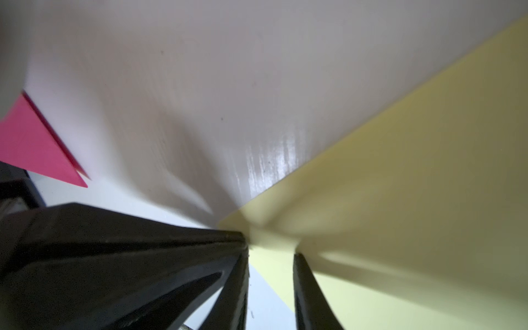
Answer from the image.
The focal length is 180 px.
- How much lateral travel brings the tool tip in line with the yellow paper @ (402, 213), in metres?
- 0.046 m right
